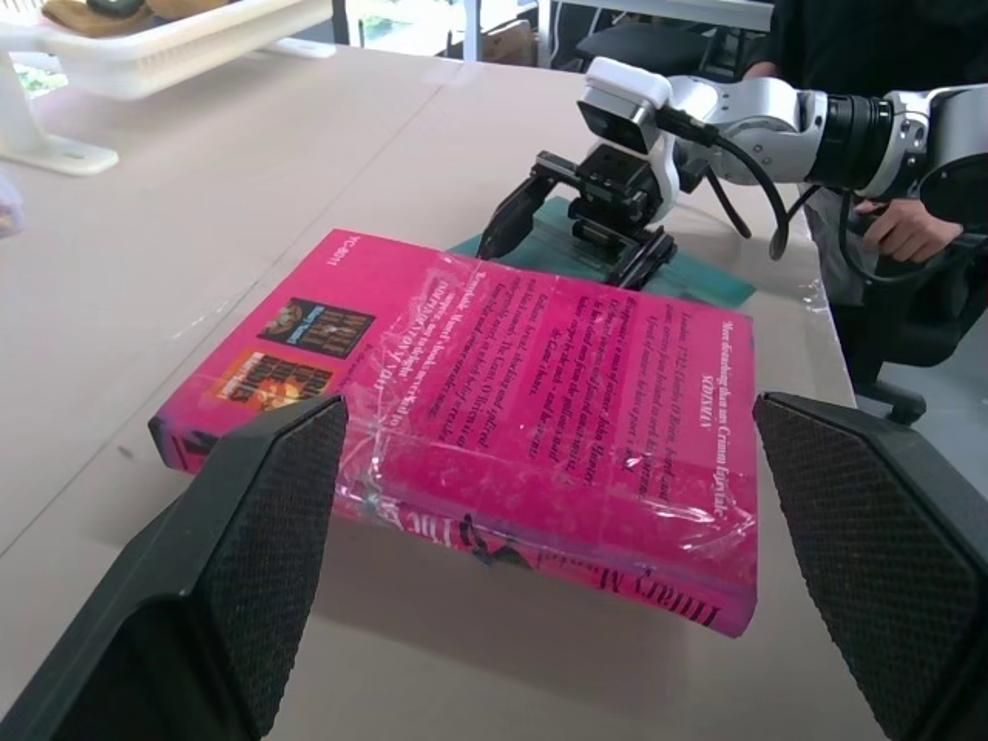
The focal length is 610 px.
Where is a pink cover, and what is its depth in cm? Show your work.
Location: (553, 425)
Endpoints: (240, 327), (756, 481)
Size in pixels = sqrt((756 - 240)^2 + (481 - 327)^2) = 538 px
Actual size ≈ 21.2 cm
Distance from the camera = focal length * actual size / size in pixels = 610 * 21.2 / 538 = 24.0 cm
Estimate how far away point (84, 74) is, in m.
0.42
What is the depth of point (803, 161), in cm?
36.0
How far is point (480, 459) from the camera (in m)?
0.21
